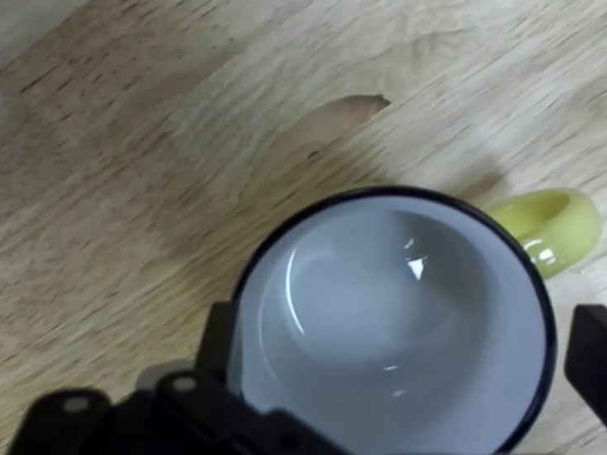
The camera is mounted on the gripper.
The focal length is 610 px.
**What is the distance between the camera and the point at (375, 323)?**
25.3 centimetres

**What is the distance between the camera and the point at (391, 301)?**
25.0 centimetres

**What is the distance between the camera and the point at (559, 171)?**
25.3 centimetres

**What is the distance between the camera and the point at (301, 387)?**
22.9 centimetres

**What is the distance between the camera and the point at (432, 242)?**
24.1 centimetres

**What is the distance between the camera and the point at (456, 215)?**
16.8 centimetres

